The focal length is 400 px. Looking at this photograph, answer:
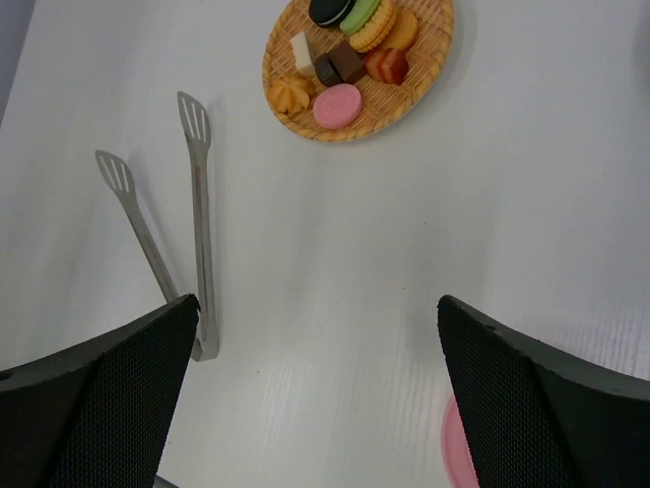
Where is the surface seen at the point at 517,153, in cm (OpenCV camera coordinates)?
(14.2, -7.0, 29.2)

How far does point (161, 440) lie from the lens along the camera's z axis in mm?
116

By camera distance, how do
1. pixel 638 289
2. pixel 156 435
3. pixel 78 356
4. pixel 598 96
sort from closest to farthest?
pixel 78 356 → pixel 156 435 → pixel 638 289 → pixel 598 96

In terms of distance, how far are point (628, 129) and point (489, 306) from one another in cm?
15.1

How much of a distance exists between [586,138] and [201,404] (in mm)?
386

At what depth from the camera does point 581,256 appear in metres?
0.265

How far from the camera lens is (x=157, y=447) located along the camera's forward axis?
4.48 inches

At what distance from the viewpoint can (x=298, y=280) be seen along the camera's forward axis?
1.153ft

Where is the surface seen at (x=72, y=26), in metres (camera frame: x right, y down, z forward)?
(-0.369, -0.322, 0.574)

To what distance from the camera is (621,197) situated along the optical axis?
0.856 feet

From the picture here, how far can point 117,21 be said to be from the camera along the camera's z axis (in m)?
0.530

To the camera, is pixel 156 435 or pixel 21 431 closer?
pixel 21 431

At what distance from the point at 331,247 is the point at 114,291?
0.270 metres

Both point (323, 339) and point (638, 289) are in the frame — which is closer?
point (638, 289)

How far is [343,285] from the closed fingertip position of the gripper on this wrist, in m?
0.185

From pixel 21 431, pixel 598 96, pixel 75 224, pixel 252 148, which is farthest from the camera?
pixel 75 224

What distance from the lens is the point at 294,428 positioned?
1.086 ft

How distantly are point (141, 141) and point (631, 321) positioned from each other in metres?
0.497

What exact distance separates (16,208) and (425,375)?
59.5 cm

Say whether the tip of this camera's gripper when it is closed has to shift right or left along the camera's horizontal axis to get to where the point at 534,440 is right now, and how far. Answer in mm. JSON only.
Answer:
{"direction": "right", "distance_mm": 47}

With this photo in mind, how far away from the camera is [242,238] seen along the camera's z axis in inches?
15.13

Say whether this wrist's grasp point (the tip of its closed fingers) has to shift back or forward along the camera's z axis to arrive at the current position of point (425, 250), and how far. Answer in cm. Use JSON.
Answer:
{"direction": "forward", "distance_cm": 16.0}

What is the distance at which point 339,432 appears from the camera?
314mm

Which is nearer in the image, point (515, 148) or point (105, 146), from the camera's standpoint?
point (515, 148)

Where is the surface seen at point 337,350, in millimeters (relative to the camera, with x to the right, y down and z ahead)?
(10, 84, 326)

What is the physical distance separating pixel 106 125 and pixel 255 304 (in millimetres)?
329

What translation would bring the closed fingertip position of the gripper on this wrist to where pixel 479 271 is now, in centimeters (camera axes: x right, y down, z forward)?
(11.7, -0.2, 14.1)
